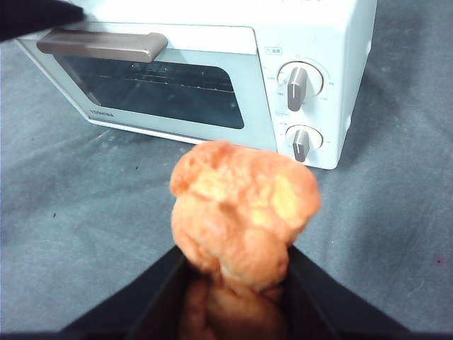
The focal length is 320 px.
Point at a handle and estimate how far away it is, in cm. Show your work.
Location: (117, 46)
Edge pixels: (101, 58), (102, 32)
Size in pixels = √((102 - 101)² + (58 - 32)²) = 26 px
Actual size ≈ 2.4 cm
Distance from the camera = focal length × actual size / size in pixels = 320 × 2.4 / 26 = 29.5 cm
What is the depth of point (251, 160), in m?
0.105
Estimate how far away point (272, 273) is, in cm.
9.4
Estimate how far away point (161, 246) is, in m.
0.372
